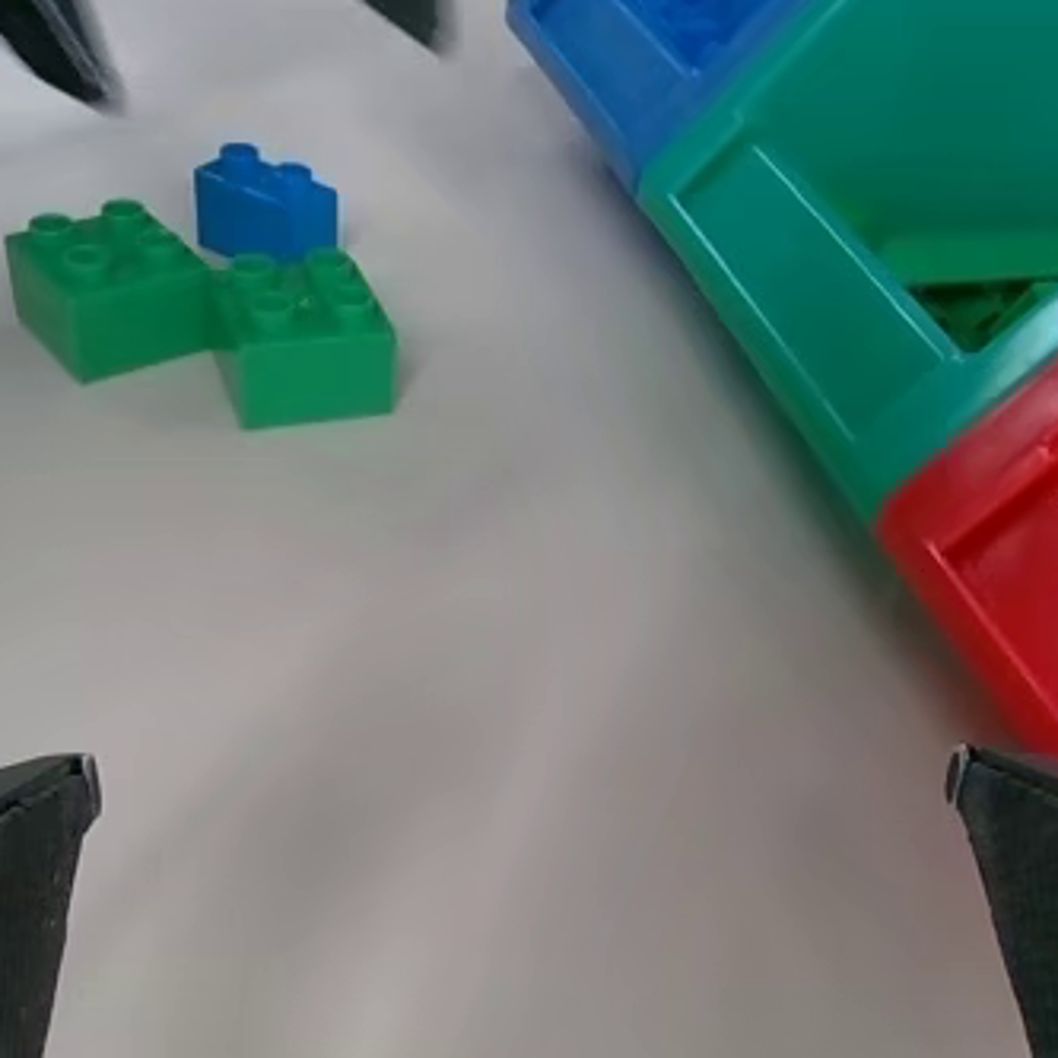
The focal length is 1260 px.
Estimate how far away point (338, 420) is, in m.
0.26
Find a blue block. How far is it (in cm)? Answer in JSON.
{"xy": [258, 208], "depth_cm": 28.3}
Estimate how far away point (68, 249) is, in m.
0.25
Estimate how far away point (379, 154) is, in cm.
33.8
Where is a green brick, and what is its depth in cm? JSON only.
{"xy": [112, 290], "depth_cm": 24.7}
